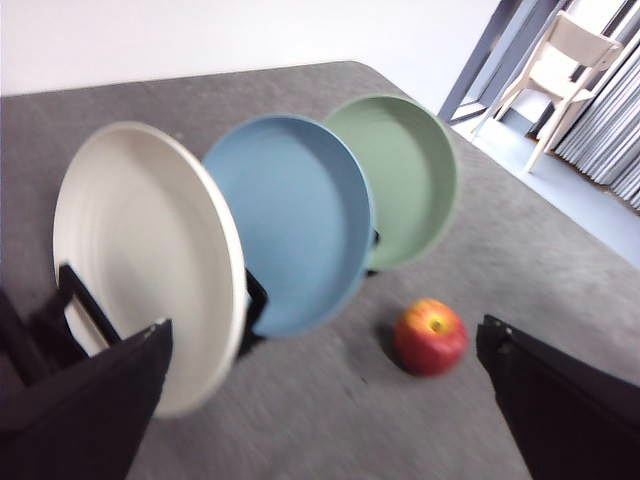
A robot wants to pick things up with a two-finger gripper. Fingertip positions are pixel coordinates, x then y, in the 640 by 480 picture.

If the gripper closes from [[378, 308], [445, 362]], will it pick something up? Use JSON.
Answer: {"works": false, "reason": "finger_hits_object"}

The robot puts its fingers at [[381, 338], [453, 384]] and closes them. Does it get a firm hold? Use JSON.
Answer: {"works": false, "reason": "slips"}

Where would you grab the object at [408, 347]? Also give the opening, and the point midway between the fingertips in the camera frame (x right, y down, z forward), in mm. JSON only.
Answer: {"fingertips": [[392, 312], [460, 372]], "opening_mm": 90, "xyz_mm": [103, 106, 477]}

